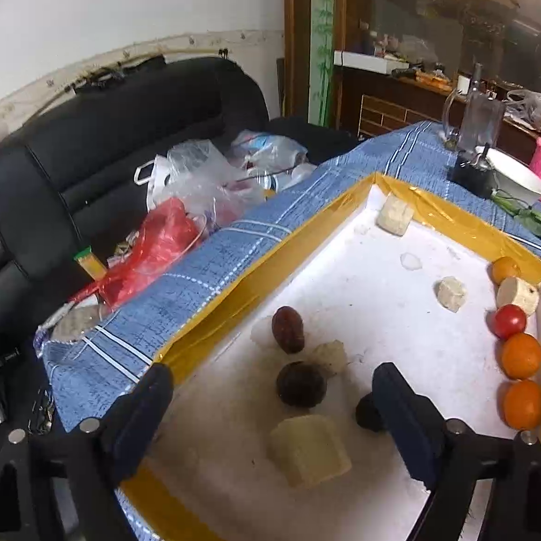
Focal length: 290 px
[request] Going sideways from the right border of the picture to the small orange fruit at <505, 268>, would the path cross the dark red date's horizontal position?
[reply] no
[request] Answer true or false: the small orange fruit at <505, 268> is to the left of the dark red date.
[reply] false
